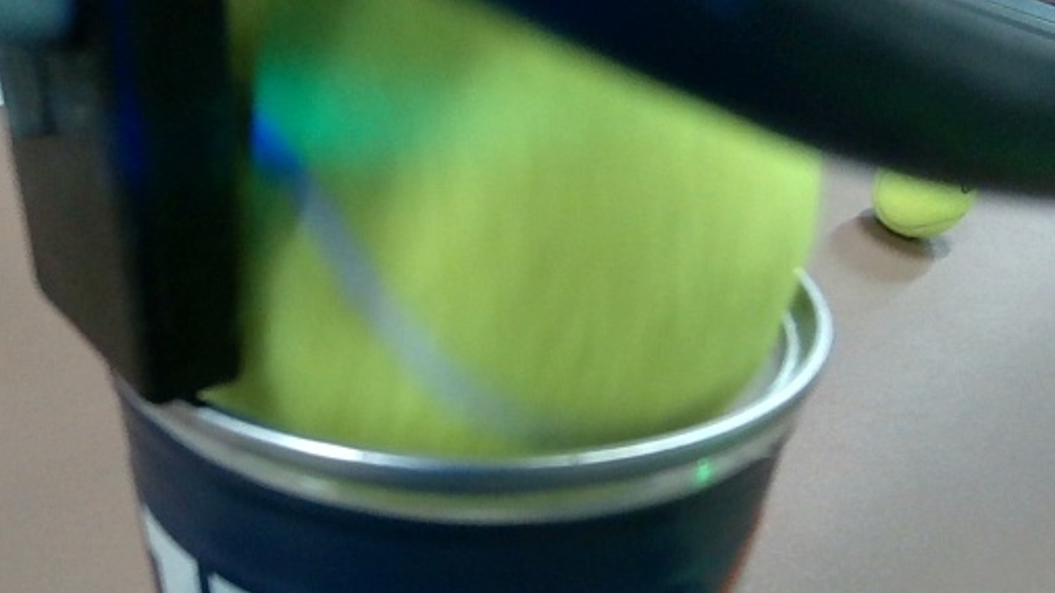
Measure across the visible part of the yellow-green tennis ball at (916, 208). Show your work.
Actual span ≈ 5.9 cm
Opposite edges: (875, 199), (963, 218)
Span in pixels = √((963 − 875)² + (218 − 199)²) = 90 px
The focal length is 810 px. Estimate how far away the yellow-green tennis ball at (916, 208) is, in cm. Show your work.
Distance from the camera = focal length × actual span ÷ span in pixels = 810 × 5.9 ÷ 90 = 53.1 cm
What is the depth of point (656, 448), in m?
0.068
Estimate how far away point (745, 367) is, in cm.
7.6
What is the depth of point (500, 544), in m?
0.067
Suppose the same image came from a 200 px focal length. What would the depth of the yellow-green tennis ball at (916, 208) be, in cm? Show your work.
Distance from the camera = focal length × actual span ÷ span in pixels = 200 × 5.9 ÷ 90 = 13.1 cm
